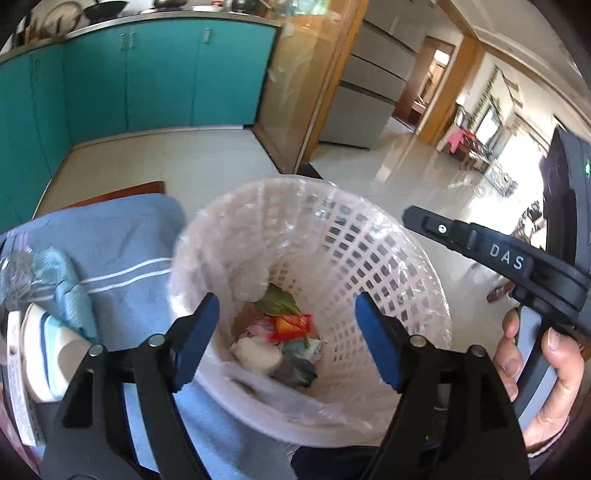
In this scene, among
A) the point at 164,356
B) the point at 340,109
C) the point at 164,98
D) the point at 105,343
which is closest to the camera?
the point at 164,356

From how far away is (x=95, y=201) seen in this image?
22.5 cm

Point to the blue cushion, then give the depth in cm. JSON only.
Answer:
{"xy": [122, 236], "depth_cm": 20.1}

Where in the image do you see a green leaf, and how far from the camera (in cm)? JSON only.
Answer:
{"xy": [277, 301], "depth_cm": 37.4}

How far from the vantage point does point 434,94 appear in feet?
9.229

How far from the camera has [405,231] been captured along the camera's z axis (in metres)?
0.272

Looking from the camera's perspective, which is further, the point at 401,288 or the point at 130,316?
the point at 401,288

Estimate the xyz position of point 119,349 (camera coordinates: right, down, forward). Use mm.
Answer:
(-143, 96, 137)

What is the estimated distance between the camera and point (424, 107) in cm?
361.5

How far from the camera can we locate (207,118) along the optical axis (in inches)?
49.21

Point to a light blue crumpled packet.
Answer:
(59, 280)

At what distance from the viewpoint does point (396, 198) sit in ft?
4.622

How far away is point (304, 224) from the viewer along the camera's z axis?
306 millimetres

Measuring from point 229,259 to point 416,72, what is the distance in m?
4.970

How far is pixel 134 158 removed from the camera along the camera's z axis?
972mm

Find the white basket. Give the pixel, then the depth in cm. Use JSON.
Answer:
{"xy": [388, 266], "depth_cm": 28.9}

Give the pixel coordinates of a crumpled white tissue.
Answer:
(255, 356)

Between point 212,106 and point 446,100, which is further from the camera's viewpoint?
point 446,100

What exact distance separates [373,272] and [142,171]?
1.108 meters

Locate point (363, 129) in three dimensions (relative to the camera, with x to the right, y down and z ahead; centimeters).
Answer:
(61.3, -85.8, 157.3)

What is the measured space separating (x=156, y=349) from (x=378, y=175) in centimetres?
172.9

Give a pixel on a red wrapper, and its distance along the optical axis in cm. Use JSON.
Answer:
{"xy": [291, 325], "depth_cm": 36.6}

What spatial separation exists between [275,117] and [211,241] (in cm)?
117.7
